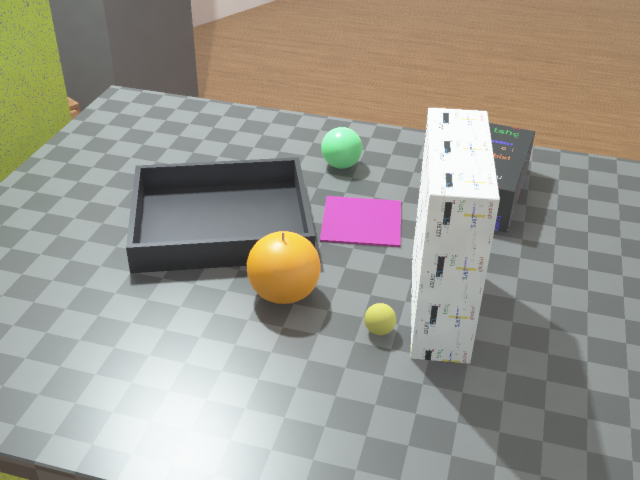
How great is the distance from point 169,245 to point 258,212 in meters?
0.153

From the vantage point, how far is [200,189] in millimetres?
1046

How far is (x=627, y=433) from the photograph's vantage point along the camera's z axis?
728 mm

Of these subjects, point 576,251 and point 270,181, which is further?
point 270,181

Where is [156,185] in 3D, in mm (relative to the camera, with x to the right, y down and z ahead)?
(-217, -72, 1041)

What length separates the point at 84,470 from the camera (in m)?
0.686

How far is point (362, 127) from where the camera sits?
119.8 cm

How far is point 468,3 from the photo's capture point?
4.017m

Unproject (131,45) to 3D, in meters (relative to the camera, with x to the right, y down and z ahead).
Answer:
(-0.557, -0.574, 2.321)

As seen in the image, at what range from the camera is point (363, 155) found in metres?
1.131

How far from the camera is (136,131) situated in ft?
3.863

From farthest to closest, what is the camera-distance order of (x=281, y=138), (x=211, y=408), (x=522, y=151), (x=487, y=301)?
1. (x=281, y=138)
2. (x=522, y=151)
3. (x=487, y=301)
4. (x=211, y=408)

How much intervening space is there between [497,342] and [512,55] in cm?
290.3

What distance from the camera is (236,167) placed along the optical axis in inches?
40.95

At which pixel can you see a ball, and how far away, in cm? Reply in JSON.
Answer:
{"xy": [380, 319], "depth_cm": 80.8}

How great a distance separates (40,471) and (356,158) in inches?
22.74

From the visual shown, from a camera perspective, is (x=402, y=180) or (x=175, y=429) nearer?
(x=175, y=429)

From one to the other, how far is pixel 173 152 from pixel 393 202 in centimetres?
33.2
